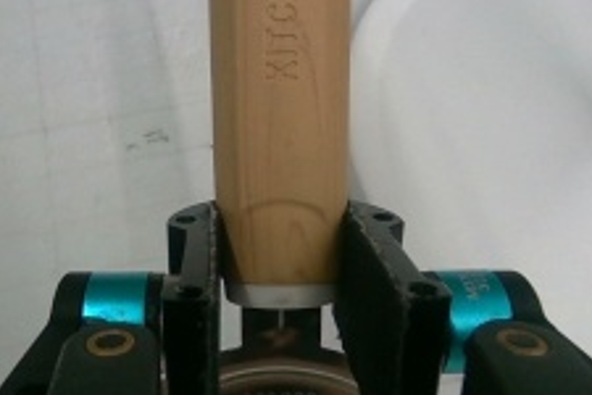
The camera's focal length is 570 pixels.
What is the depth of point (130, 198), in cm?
20.0
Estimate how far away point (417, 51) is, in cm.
21.0
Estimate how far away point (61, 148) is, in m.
0.209
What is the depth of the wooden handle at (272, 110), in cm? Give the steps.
Actual span ≈ 2.2 cm
Endpoints: (214, 110), (345, 110)
Apparent span = 345 - 214 = 131 px
Depth = focal length · actual span / apparent span = 570 · 2.2 / 131 = 9.6 cm
